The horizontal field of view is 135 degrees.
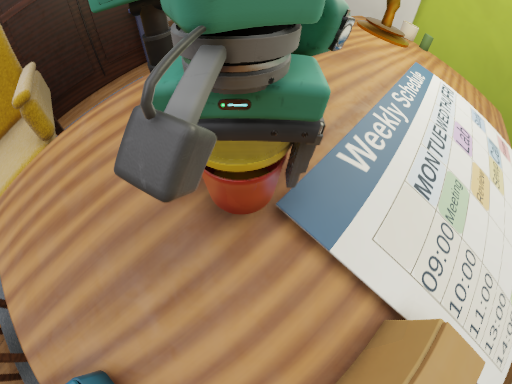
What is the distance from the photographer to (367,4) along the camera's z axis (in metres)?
1.14

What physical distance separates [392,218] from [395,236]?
26 mm

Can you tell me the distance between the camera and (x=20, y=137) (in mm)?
642

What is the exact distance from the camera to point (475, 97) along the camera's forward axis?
57.5 centimetres

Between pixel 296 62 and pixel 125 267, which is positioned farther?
pixel 125 267

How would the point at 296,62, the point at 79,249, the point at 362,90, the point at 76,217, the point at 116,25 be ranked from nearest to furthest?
the point at 296,62 < the point at 79,249 < the point at 76,217 < the point at 362,90 < the point at 116,25

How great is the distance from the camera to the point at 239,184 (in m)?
0.19

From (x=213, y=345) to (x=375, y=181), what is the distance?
303mm

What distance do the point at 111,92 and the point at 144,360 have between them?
221.5 cm

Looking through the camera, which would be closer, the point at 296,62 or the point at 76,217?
the point at 296,62

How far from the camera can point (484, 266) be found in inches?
8.54

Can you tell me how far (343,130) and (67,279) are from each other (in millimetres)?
499

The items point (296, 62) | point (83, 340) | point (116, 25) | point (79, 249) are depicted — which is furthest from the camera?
point (116, 25)

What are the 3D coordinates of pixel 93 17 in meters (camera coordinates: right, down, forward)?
(-1.401, -1.504, 1.059)

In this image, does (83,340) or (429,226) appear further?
(429,226)

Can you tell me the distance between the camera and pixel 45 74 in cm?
104.8

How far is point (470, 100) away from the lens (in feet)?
1.76

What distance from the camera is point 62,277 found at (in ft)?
0.68

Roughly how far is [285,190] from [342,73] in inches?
15.00

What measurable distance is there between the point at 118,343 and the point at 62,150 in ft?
1.24

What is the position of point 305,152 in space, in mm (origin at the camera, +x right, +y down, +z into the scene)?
(41, -33, 175)

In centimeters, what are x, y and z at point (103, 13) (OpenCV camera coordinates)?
(-133.3, -156.0, 110.1)

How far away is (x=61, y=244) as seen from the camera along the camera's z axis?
22.9 centimetres
